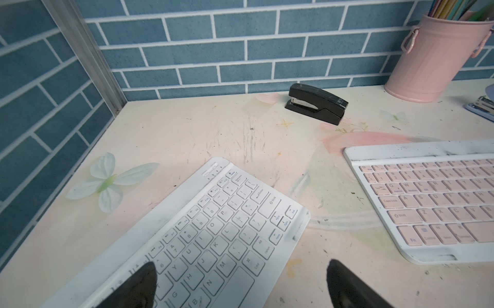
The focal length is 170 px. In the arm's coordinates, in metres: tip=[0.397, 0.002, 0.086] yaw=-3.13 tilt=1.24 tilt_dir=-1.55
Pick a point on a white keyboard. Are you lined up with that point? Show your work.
White keyboard: at (428, 183)
Spot straight below the gripper: (244, 291)
Offset right in the image ≈ 0.224 m
Offset up in the image ≈ 0.099 m
Image right, in the arm's axes = (cos(yaw), sin(yaw)) = (cos(-3.13), sin(-3.13)) = (-1.000, -0.012)
Image up, in the arm's axes = (-sin(yaw), cos(yaw)) = (0.012, -1.000)
Move = offset right * image right + offset up * image up = 0.224 * (-1.000, -0.012) + 0.099 * (0.012, -1.000) = (-0.223, -0.102) m
Goal = tip + move = (0.397, 0.002) + (-0.223, -0.102) = (0.174, -0.100) m
Distance to move = sqrt((-0.223)^2 + (-0.102)^2) = 0.245 m
Lined up (within 0.02 m)? 0.245 >= 0.02, so no
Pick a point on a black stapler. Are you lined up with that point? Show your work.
Black stapler: at (312, 102)
Spot straight below the gripper: (244, 291)
Offset right in the image ≈ 0.124 m
Offset up in the image ≈ 0.254 m
Image right, in the arm's axes = (cos(yaw), sin(yaw)) = (cos(-3.13), sin(-3.13)) = (-1.000, -0.012)
Image up, in the arm's axes = (-sin(yaw), cos(yaw)) = (0.012, -1.000)
Move = offset right * image right + offset up * image up = 0.124 * (-1.000, -0.012) + 0.254 * (0.012, -1.000) = (-0.121, -0.255) m
Goal = tip + move = (0.397, 0.002) + (-0.121, -0.255) = (0.276, -0.253) m
Distance to move = sqrt((-0.121)^2 + (-0.255)^2) = 0.282 m
Lined up (within 0.02 m)? 0.282 >= 0.02, so no
